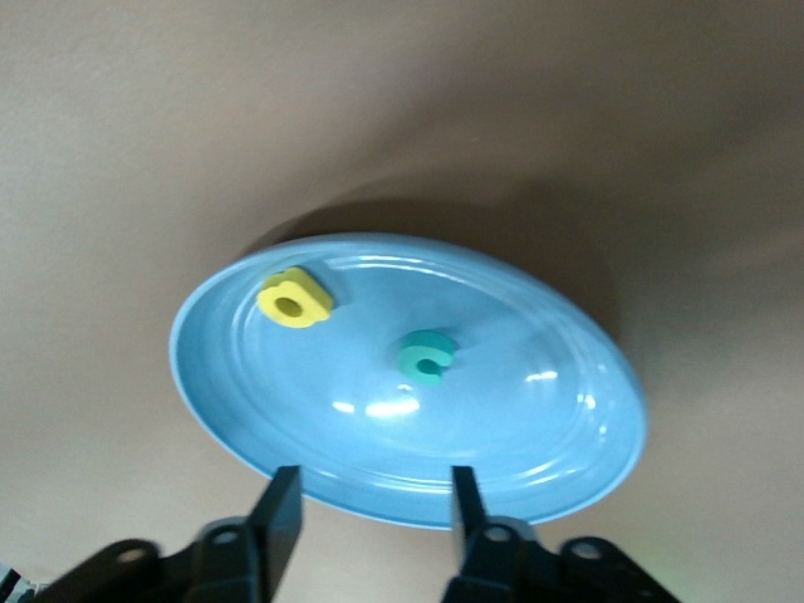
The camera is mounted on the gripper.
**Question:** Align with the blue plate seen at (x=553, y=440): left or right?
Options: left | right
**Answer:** right

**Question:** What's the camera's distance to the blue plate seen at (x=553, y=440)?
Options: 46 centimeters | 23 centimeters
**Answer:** 23 centimeters

